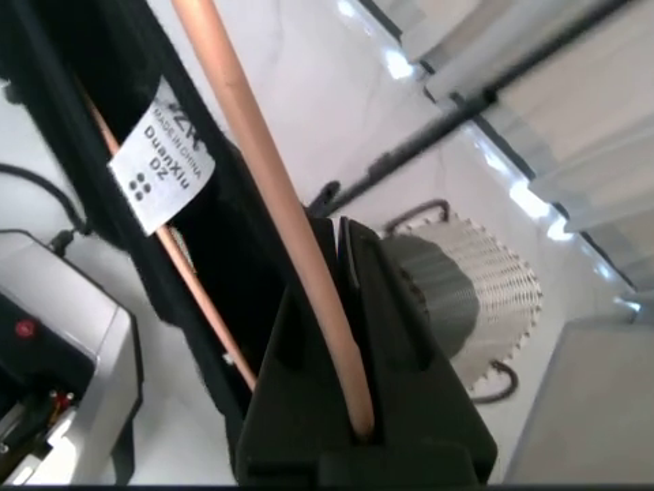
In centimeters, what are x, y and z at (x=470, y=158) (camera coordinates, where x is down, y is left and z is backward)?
(-28.7, -47.2, -149.7)

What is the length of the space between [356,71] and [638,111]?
783 mm

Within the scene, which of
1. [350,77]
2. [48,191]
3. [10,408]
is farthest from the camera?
[350,77]

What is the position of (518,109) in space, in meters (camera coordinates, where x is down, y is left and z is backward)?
(-0.426, -0.596, -1.421)

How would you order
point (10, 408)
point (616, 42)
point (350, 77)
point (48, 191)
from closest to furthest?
point (10, 408) → point (48, 191) → point (616, 42) → point (350, 77)

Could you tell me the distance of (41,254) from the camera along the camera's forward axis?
72.7 cm

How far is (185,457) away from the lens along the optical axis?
3.221 feet

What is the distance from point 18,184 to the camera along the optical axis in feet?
3.098

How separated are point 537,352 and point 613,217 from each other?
18.95 inches

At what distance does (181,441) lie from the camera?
0.984 m

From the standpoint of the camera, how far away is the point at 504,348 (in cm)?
85.4

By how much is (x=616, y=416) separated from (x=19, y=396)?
1.386m

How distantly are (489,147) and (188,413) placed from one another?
1.239 metres

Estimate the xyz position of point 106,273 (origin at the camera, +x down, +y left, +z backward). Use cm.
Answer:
(6.4, 50.7, -98.5)

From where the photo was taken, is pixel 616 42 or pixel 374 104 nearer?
pixel 616 42

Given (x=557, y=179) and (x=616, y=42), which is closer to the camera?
(x=616, y=42)

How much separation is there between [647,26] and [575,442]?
3.490ft

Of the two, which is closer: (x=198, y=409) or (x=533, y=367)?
(x=198, y=409)

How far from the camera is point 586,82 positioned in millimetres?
1252

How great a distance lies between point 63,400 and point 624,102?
1.508m

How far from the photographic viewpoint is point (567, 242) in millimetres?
1591

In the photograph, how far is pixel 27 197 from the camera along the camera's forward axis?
3.109ft

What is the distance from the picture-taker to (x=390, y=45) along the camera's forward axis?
144.1 cm
